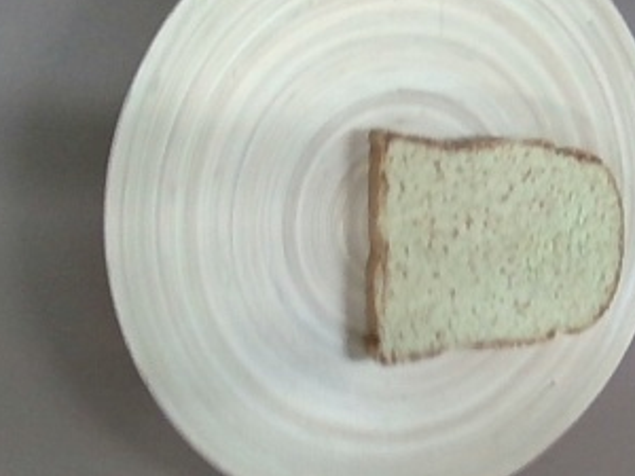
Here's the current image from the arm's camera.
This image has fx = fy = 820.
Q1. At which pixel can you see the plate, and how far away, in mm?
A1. column 238, row 225, 397 mm

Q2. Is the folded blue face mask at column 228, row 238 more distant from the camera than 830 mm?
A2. No folded blue face mask in this image.

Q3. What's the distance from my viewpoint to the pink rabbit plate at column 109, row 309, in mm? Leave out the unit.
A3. No pink rabbit plate visible.

